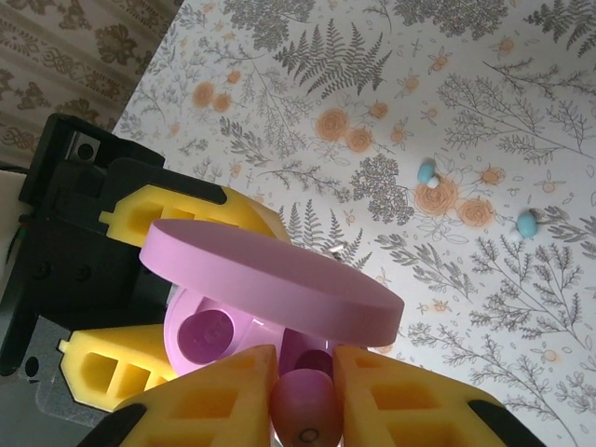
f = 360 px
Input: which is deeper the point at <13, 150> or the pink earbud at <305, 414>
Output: the point at <13, 150>
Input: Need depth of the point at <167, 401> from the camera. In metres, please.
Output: 0.064m
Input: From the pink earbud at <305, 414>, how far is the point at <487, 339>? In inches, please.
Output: 12.6in
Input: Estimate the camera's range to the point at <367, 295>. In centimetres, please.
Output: 7.0cm
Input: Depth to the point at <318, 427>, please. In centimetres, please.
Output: 7.2cm
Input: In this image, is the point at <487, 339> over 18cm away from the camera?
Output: yes
